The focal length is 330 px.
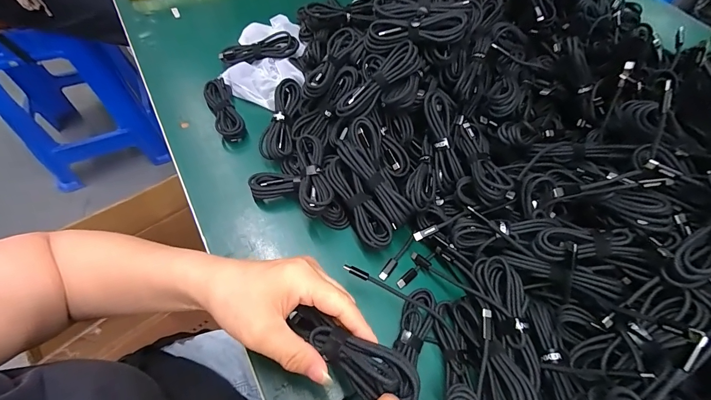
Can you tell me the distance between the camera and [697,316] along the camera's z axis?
26.1 centimetres

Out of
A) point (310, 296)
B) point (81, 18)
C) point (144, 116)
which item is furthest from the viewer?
point (144, 116)

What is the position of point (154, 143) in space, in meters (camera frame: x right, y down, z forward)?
(-0.745, -0.209, 1.242)

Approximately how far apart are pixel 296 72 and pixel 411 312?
35.9 centimetres

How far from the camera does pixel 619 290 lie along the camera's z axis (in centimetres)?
30.1

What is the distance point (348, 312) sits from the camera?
0.765ft

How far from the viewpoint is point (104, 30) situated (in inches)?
33.45

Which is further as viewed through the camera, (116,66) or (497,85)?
(116,66)

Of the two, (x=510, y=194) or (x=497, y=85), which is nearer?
(x=510, y=194)

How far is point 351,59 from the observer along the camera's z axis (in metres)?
0.421

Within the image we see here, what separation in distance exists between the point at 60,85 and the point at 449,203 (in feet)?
5.164

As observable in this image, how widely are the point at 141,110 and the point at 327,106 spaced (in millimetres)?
1023

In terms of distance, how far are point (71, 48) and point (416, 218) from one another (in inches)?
42.56

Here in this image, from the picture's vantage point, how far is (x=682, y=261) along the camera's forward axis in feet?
0.874

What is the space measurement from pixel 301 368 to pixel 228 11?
701mm

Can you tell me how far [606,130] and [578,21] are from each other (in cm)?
15.9

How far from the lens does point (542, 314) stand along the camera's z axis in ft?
1.038

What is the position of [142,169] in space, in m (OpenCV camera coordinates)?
(-0.838, -0.121, 1.319)

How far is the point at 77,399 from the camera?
0.211 metres

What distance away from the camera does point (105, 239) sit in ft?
0.996

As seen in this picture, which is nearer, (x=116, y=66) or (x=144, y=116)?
(x=116, y=66)

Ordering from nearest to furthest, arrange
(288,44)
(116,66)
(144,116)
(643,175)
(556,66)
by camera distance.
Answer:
1. (643,175)
2. (556,66)
3. (288,44)
4. (116,66)
5. (144,116)

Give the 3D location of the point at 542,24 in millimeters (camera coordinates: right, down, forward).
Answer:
(261, -245, 467)
